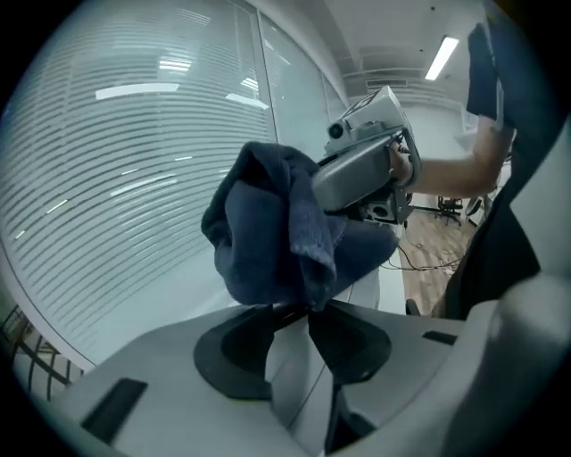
Does the spot at [350, 172] lie farther from the camera than the spot at [197, 299]? -> Nope
Does the spot at [306, 116] lie farther from the camera than the spot at [343, 203]? -> Yep
Does the spot at [399, 165] lie farther from the camera than the spot at [208, 155]? -> Nope
Is the spot at [380, 118] out past 7 centimeters from the camera? -> Yep
What is the distance between the spot at [350, 172] and the spot at [343, 203], measured point to point? [cm] Number only. -> 1.9
How long would a straight line from the spot at [197, 299] to the spot at [399, 165] be? [cm] Number only. -> 59.4
